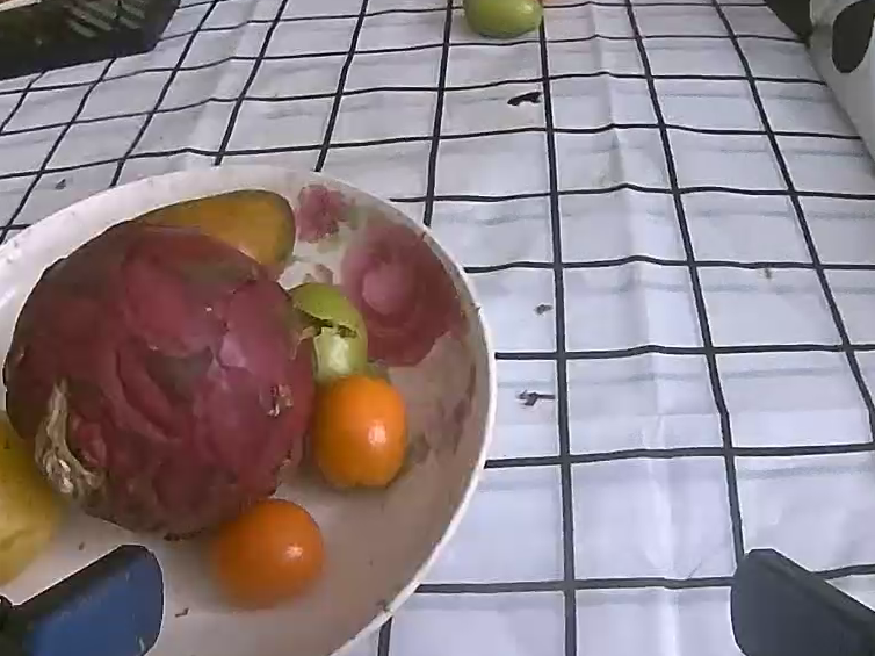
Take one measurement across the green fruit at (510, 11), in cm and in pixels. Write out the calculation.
Real size ≈ 3.6 cm
Endpoints: (465, 8), (542, 14)
Apparent size = √((542 - 465)² + (14 - 8)²) = 77 px
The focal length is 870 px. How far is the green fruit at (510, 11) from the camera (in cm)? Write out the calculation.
Depth = focal length · real size / apparent size = 870 · 3.6 / 77 = 40.7 cm
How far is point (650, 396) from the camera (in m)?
0.25
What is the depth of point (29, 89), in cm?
42.6
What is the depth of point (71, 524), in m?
0.23
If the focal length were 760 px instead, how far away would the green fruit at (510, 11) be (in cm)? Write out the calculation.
Depth = focal length · real size / apparent size = 760 · 3.6 / 77 = 35.5 cm
